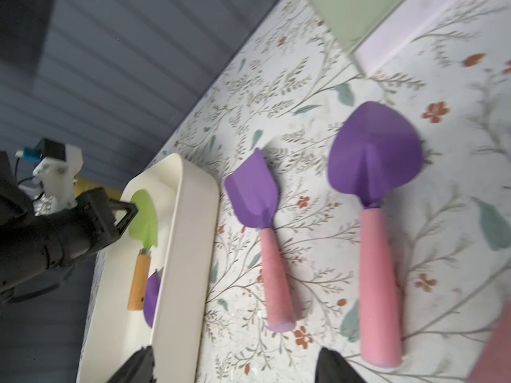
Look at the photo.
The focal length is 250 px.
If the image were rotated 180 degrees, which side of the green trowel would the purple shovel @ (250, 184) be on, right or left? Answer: left
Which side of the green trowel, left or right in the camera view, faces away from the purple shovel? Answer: left
